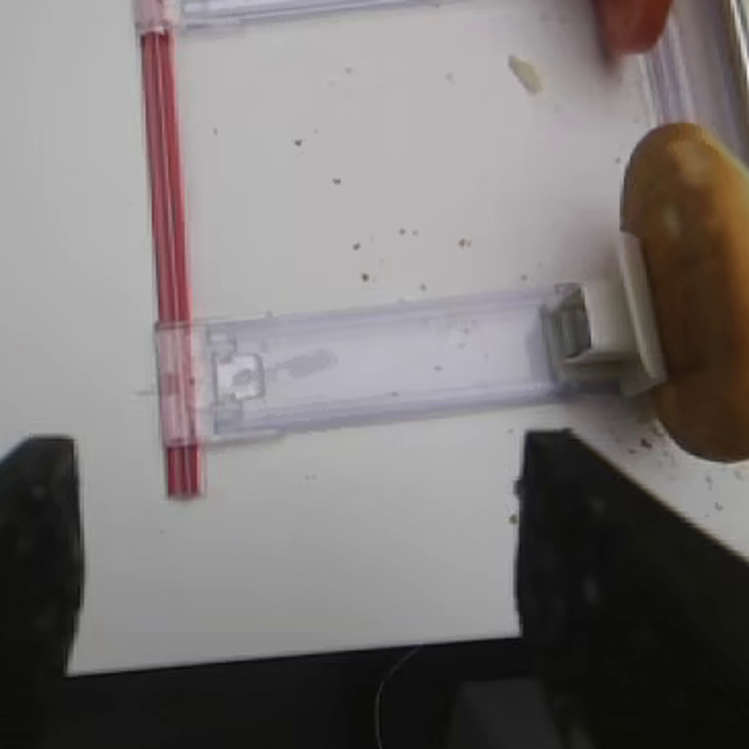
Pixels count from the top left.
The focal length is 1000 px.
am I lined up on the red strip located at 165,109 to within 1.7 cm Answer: nope
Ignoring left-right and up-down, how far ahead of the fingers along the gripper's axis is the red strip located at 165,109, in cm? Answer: about 23.2 cm
